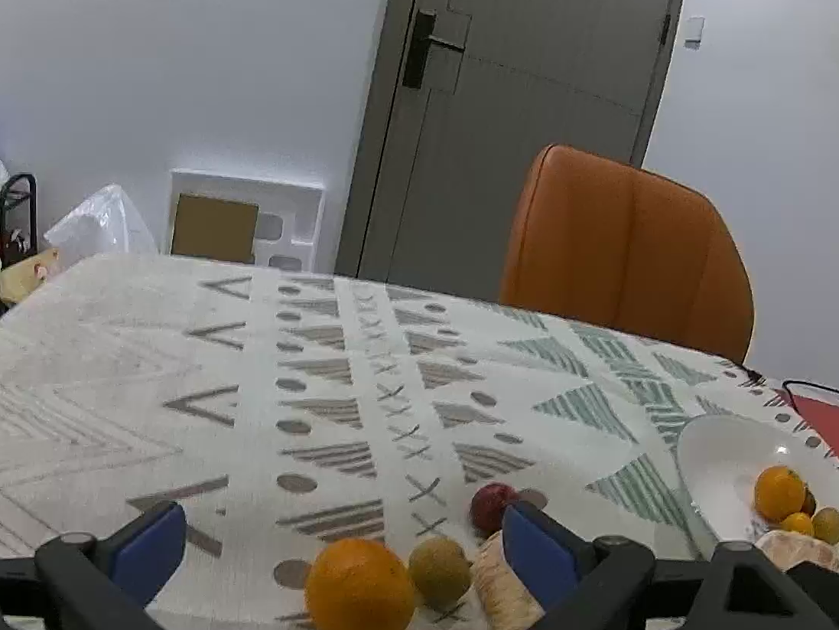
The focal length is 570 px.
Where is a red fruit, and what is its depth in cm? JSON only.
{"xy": [486, 499], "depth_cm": 26.6}
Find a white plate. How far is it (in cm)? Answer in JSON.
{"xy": [720, 451], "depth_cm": 32.8}
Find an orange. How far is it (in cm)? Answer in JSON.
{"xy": [359, 589], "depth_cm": 18.9}
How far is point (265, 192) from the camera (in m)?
1.614
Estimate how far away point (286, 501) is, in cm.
25.3
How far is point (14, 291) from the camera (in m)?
1.436
